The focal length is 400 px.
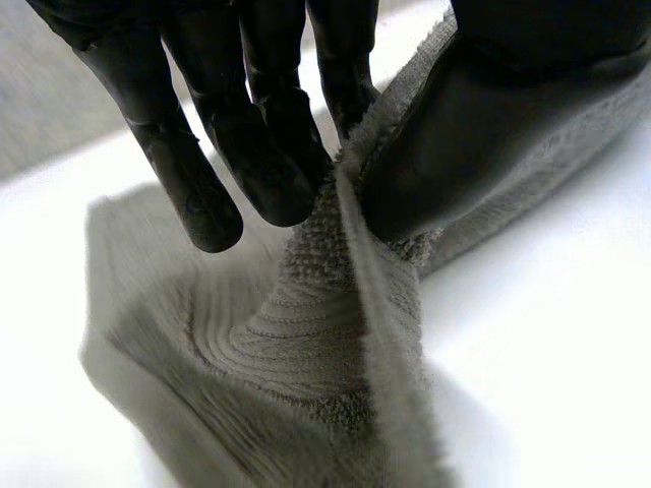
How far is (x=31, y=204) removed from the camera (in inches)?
17.21

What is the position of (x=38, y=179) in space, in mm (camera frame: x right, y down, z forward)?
(-374, -88, 512)

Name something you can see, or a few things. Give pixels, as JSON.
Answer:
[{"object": "towel", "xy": [336, 336]}]

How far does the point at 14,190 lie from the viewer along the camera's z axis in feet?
1.630

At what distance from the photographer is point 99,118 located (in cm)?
59.7

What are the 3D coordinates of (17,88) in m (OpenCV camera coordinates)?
(-0.412, -0.212, 0.528)

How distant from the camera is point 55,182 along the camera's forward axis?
0.479 metres

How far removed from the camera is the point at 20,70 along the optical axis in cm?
52.5

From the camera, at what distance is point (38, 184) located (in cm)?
49.4

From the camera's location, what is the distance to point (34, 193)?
468 mm

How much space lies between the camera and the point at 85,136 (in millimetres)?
594
